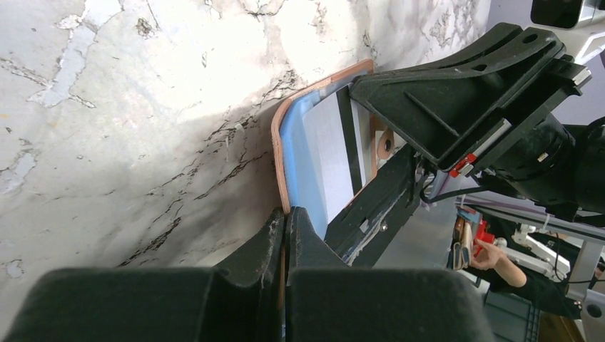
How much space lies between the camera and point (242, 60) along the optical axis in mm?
140

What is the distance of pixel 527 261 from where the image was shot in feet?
3.971

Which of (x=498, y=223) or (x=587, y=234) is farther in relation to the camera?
(x=498, y=223)

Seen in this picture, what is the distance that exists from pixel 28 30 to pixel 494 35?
0.822 ft

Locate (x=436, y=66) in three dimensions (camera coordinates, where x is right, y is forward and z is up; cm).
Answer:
(9.0, 21.1, 7.4)

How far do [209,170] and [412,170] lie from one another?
303mm

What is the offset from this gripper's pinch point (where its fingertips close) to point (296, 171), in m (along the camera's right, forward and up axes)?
(0.003, 0.002, 0.020)

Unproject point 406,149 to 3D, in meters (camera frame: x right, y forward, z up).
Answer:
(0.119, 0.363, 0.029)

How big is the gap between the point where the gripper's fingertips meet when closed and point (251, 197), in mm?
30

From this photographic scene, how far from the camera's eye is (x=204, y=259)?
5.98 inches

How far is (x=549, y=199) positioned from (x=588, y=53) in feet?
0.386

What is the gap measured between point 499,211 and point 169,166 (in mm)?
779

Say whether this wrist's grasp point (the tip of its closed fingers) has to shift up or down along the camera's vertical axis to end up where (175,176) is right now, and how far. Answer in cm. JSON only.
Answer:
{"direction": "up", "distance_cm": 1.8}

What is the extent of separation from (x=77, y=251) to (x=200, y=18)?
9.5cm

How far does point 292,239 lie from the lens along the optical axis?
10.1cm

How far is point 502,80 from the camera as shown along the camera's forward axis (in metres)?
0.195

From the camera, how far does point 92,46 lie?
9.3 cm

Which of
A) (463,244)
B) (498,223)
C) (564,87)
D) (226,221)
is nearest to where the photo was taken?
(226,221)

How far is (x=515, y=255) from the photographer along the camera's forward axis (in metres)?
1.255

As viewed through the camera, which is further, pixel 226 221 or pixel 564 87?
pixel 564 87

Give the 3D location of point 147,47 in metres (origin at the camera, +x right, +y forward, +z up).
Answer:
(-0.055, 0.106, 0.044)

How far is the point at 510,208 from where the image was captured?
2.276 ft

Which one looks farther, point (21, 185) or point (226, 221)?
point (226, 221)

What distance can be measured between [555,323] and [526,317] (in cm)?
22.0

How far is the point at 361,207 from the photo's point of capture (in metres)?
0.296

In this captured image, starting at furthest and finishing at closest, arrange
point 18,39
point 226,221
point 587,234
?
1. point 587,234
2. point 226,221
3. point 18,39

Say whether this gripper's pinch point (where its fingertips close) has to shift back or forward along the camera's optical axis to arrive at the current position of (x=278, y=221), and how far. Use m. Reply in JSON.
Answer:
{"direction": "back", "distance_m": 0.030}
